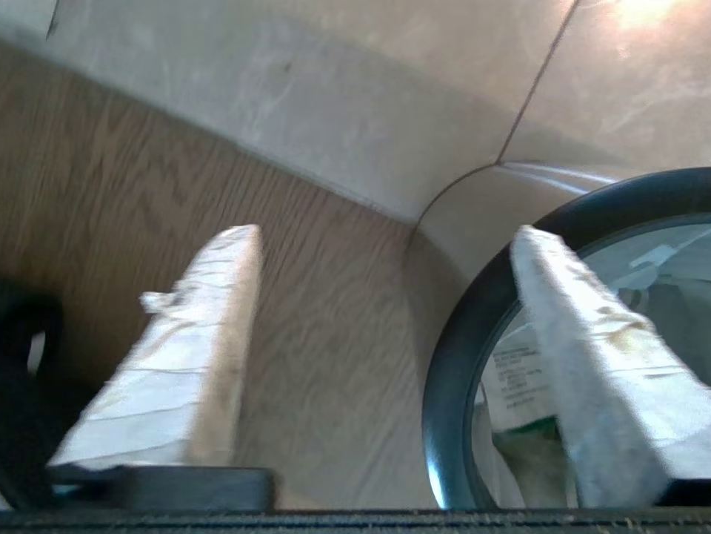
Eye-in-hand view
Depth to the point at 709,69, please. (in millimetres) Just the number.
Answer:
474
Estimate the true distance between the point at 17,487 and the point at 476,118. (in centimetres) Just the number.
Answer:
52.2
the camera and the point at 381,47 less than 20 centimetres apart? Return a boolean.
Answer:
false
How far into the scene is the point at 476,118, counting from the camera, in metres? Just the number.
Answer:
0.504
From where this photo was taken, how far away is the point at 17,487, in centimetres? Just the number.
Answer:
34.7
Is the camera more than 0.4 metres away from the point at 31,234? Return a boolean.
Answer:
true
